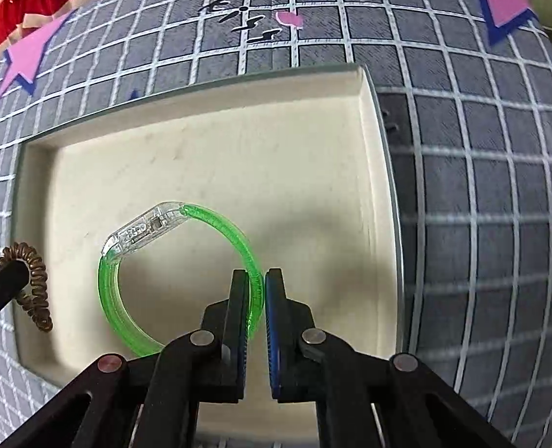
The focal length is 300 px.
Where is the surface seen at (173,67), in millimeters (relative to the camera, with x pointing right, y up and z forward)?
(-81, 126, 208)

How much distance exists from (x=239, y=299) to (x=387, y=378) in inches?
2.17

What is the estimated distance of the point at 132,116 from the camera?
188mm

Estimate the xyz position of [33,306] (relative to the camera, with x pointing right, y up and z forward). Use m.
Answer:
(-0.144, -0.053, 0.132)

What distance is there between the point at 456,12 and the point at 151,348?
32.9cm

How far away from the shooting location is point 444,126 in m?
0.171

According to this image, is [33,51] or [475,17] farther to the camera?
[33,51]

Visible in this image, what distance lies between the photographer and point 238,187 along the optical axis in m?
0.186

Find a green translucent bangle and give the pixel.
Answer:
[184,257]

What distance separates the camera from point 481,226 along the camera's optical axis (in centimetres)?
16.2

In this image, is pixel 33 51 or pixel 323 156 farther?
pixel 33 51

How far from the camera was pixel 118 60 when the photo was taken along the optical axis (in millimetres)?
220

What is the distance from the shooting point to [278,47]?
0.637 feet

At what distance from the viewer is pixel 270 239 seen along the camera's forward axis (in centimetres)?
18.0

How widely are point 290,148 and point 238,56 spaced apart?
0.087m

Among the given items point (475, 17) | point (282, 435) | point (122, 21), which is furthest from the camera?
point (122, 21)

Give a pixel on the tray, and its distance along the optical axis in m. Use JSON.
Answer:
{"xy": [311, 145], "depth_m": 0.182}

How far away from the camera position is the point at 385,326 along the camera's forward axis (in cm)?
15.7
